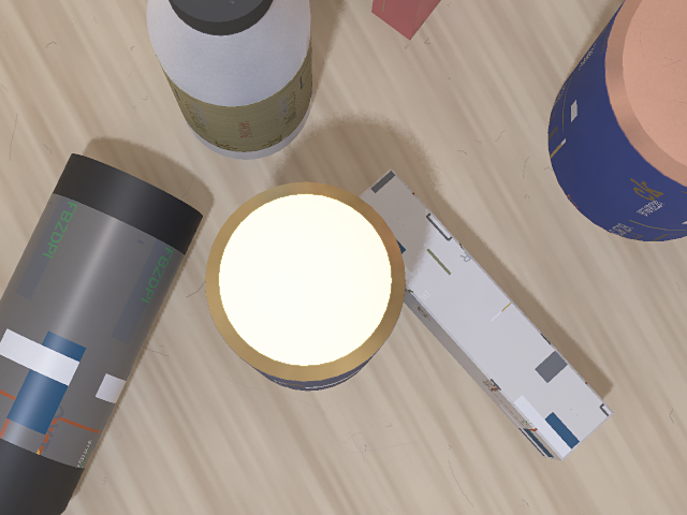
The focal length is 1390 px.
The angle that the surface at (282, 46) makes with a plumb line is 21 degrees.
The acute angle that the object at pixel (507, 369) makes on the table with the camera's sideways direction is 48 degrees.
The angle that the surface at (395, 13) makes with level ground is 90 degrees.
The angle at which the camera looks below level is 83 degrees.
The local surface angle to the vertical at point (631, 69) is 90 degrees.
